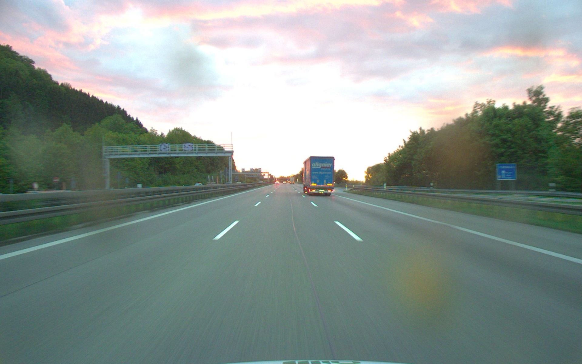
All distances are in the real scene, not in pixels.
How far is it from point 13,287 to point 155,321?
115 inches

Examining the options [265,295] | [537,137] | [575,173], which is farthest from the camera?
[537,137]

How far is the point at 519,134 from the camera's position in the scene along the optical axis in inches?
2323

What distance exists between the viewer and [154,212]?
80.2ft

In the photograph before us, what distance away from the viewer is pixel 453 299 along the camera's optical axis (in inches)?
252

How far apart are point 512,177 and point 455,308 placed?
54909mm

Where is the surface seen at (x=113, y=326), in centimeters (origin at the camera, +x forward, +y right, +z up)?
(519, -193, -149)

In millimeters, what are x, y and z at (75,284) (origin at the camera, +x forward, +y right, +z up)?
(7143, -3208, -1461)

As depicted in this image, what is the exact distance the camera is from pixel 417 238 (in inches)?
526

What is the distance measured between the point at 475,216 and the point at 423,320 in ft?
59.3

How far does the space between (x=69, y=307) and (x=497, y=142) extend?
5956 cm

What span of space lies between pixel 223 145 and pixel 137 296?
236 ft

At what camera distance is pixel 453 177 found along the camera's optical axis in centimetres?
7060

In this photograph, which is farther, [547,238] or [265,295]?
[547,238]

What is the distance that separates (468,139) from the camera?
63181 mm

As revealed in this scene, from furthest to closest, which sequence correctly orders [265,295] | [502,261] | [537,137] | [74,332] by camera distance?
[537,137]
[502,261]
[265,295]
[74,332]

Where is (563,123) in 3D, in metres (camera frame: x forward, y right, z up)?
(51.71, 28.27, 5.56)

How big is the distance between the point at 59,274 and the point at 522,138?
60.1 m

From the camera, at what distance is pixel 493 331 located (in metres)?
5.11

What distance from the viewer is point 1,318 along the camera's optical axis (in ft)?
17.6

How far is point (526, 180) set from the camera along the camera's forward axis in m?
57.9

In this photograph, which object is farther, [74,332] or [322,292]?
[322,292]

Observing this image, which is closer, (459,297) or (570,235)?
(459,297)
